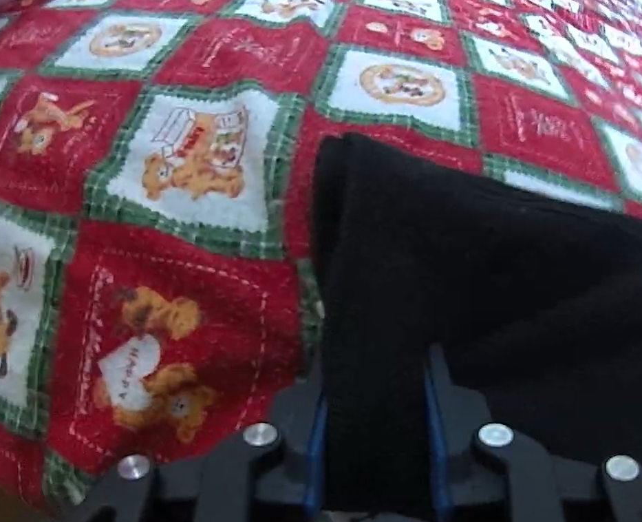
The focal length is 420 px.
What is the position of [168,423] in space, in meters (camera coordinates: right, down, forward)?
(-0.055, 0.057, 0.135)

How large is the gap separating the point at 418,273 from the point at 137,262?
108 millimetres

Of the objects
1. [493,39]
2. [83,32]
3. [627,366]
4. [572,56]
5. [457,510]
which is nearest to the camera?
[457,510]

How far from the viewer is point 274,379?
144 millimetres

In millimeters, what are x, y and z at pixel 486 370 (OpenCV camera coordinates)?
(55, 38, 132)

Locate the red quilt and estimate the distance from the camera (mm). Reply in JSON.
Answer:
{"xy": [228, 218], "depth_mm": 169}

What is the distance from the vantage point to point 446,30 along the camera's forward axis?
12.30 inches

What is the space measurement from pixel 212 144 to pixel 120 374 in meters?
0.11

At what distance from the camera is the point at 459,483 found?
0.07 metres

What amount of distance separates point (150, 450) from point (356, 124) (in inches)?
6.76

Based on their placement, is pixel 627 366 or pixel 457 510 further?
pixel 627 366

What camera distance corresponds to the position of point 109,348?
0.14 m

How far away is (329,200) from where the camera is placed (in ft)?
0.50

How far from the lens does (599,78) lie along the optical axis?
1.134 ft

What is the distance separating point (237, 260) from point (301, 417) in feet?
0.28

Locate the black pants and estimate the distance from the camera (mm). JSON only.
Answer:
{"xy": [562, 301], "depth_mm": 139}

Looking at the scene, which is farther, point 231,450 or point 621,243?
point 621,243

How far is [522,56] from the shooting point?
31.0cm

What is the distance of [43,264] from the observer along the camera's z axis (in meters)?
0.15
